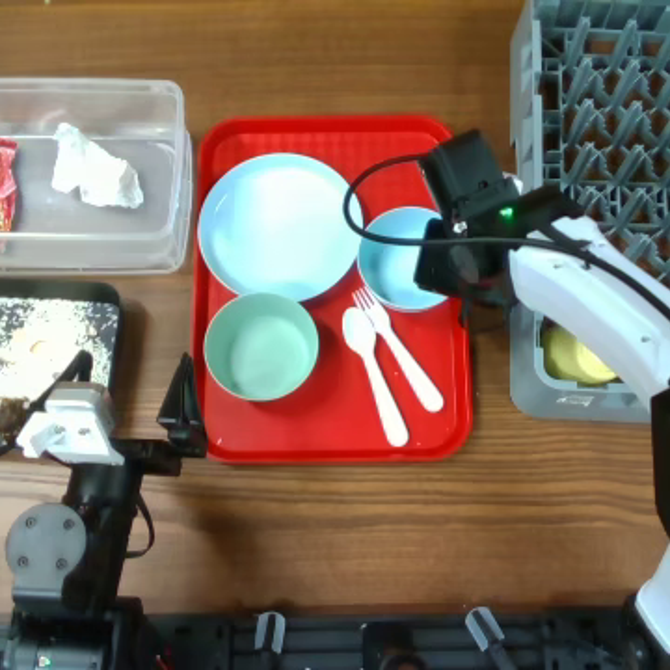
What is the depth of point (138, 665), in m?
0.709
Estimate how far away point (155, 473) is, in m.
0.727
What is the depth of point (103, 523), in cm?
66.8
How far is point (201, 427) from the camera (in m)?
0.733
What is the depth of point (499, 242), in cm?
61.0
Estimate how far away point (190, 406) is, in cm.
73.6
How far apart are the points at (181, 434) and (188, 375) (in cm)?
5.7
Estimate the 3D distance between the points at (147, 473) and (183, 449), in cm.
4.0
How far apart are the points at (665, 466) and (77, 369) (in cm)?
49.7
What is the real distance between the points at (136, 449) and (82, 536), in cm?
10.1
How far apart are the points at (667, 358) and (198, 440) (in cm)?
39.0
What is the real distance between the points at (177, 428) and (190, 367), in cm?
6.9
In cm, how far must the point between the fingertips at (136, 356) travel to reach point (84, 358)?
4.8
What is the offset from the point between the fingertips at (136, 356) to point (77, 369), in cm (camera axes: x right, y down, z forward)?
-5.1, 1.1, -0.6
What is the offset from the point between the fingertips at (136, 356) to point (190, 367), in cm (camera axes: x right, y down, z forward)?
5.0, 0.9, -1.3
